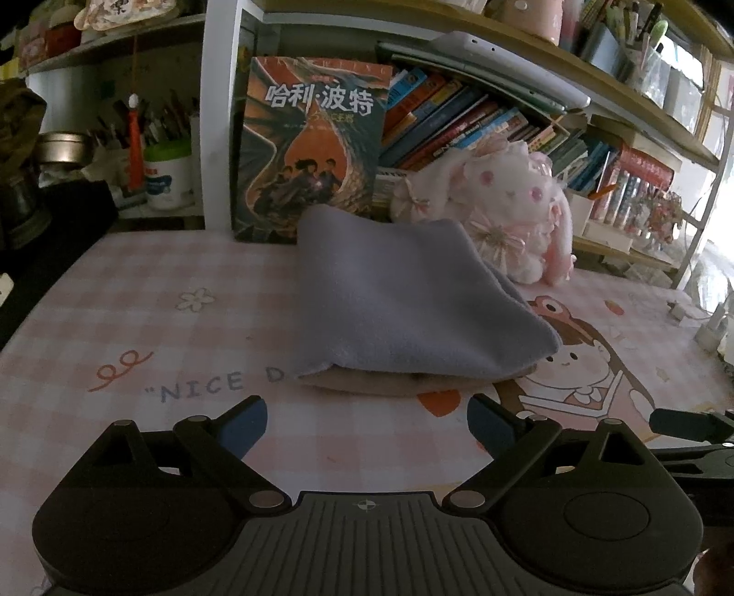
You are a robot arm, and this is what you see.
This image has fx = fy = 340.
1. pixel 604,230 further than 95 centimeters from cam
No.
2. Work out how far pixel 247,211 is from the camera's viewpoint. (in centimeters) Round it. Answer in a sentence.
In this image, the depth of pixel 247,211 is roughly 38 centimeters.
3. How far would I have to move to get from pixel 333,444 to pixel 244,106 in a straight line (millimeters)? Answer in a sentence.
The Euclidean distance from pixel 333,444 to pixel 244,106 measures 385 millimeters.
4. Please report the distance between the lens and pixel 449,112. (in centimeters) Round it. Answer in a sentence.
Along the camera's viewing axis, pixel 449,112 is 42 centimeters out.
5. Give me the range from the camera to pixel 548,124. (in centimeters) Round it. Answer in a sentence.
Pixel 548,124 appears at a camera distance of 44 centimeters.
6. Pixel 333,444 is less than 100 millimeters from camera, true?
No.
